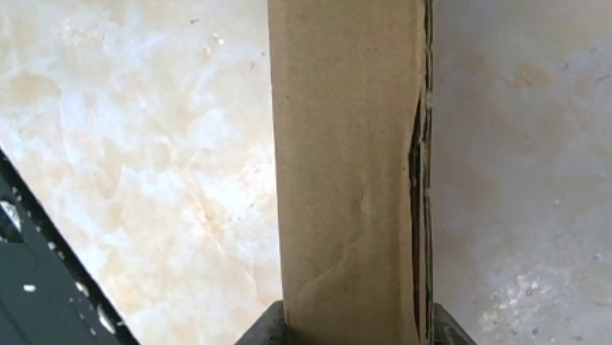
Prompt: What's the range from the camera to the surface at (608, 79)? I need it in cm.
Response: approx. 22.8 cm

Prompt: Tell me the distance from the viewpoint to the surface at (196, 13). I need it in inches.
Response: approx. 10.5 in

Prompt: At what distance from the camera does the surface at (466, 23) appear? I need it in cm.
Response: approx. 24.0 cm

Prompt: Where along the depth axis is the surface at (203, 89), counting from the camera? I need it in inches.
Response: approx. 10.6 in

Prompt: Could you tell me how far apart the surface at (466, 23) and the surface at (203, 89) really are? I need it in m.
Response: approx. 0.112 m

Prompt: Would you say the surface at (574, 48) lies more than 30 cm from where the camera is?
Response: no

